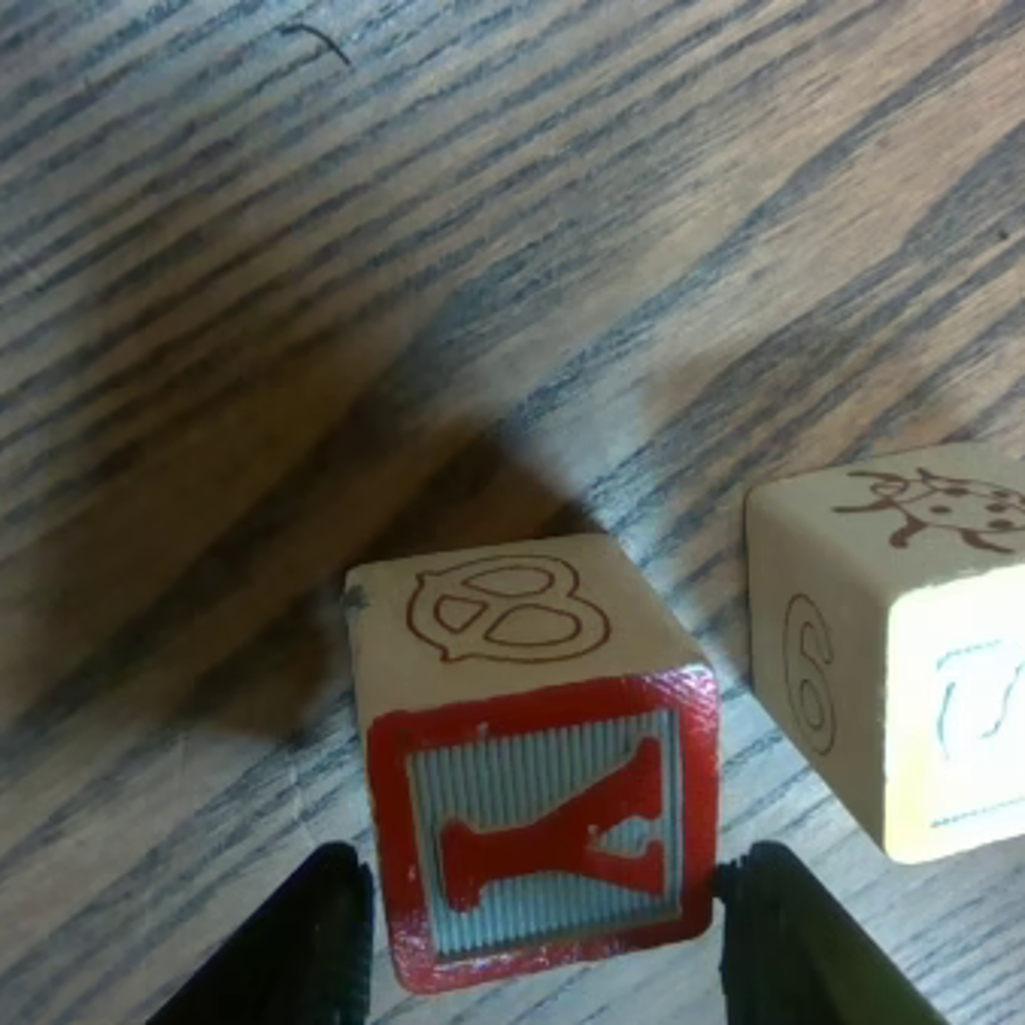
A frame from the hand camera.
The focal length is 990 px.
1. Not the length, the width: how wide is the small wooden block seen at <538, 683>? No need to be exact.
3 centimetres
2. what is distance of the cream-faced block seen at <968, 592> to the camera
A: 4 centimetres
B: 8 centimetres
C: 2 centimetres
B
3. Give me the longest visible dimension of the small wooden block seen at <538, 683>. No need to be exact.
4 centimetres
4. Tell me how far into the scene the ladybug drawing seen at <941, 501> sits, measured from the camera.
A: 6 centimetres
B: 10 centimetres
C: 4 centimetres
B
